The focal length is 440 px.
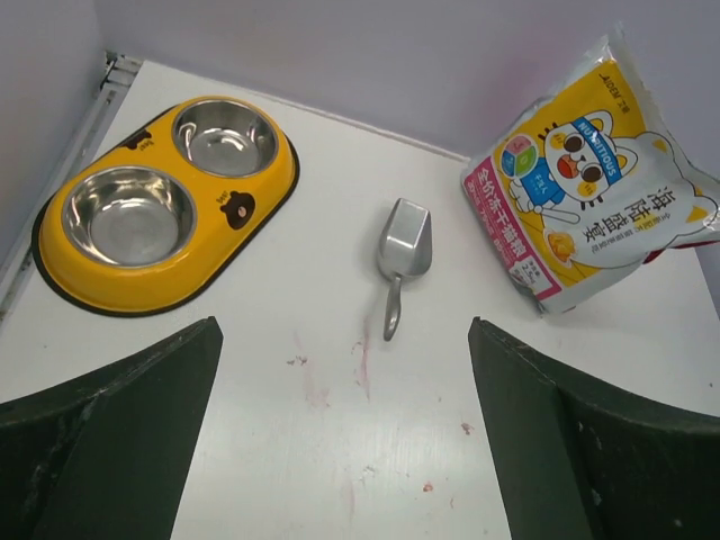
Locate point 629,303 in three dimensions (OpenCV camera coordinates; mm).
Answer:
(473, 49, 774)

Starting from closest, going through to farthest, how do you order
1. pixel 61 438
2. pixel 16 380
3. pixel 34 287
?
pixel 61 438 → pixel 16 380 → pixel 34 287

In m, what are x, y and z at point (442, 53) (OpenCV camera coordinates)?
(0.120, -0.333, 0.656)

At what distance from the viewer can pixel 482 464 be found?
0.552 m

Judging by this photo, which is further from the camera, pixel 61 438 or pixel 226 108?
pixel 226 108

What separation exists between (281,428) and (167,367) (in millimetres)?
416

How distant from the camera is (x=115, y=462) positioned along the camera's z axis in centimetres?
8.7

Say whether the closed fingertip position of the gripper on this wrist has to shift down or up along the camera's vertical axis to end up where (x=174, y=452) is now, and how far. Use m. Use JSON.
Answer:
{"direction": "down", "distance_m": 0.028}

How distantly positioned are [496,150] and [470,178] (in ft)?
0.224

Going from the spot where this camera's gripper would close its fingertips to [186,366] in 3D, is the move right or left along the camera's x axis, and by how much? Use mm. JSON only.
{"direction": "left", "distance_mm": 43}

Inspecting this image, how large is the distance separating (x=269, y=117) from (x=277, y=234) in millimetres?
178

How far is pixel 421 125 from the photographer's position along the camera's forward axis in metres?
0.774

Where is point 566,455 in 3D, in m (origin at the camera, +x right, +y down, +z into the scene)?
(0.038, 0.033, 0.081)

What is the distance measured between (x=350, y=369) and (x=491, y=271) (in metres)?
0.293

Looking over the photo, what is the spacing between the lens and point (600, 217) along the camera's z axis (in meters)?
0.567

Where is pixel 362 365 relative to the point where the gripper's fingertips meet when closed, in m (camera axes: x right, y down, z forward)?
(0.006, 0.095, 0.412)

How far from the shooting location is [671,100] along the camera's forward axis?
69.5cm

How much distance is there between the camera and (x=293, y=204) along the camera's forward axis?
64.0 centimetres

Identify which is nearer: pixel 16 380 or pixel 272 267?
pixel 16 380

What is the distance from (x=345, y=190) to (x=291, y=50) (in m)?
0.228

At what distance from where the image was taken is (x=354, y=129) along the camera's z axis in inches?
29.61

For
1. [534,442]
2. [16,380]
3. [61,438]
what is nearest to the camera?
[61,438]

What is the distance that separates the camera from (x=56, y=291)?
1.585 feet

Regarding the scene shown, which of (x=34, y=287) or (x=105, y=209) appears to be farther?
(x=105, y=209)

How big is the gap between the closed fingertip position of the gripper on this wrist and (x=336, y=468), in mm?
399

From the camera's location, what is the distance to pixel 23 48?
1.537 ft

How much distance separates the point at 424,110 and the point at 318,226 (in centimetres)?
28.9
